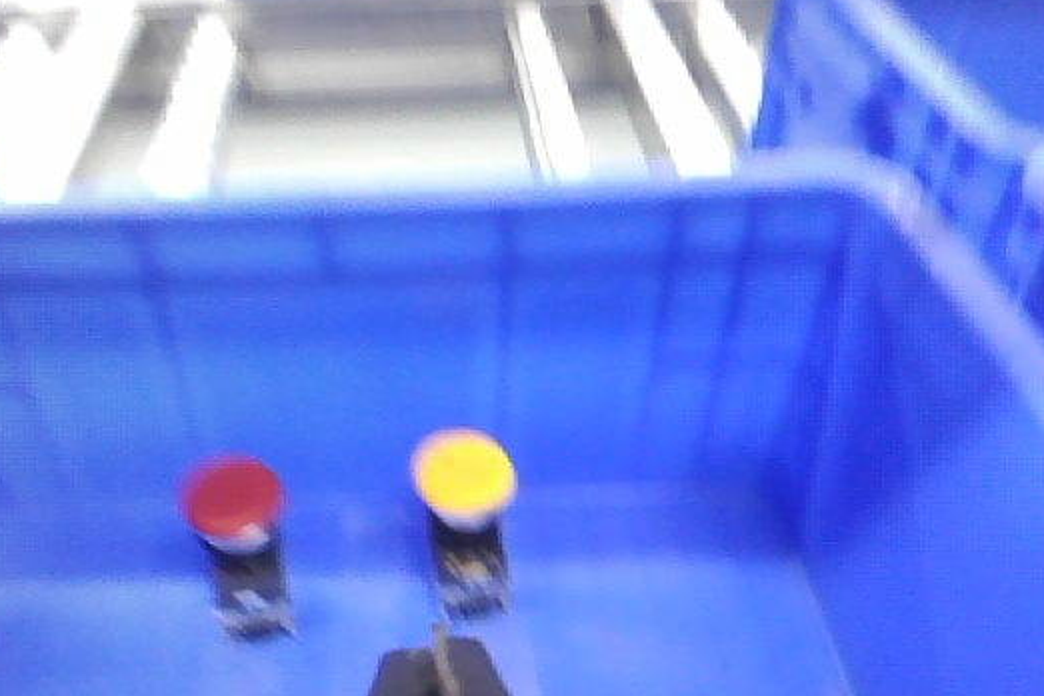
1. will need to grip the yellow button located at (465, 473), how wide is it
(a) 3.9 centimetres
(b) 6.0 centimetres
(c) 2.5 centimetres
a
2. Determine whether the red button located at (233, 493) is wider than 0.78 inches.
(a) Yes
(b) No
a
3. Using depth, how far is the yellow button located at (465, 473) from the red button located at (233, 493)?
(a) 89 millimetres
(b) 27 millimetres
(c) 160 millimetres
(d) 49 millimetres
a
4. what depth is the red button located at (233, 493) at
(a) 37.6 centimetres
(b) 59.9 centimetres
a
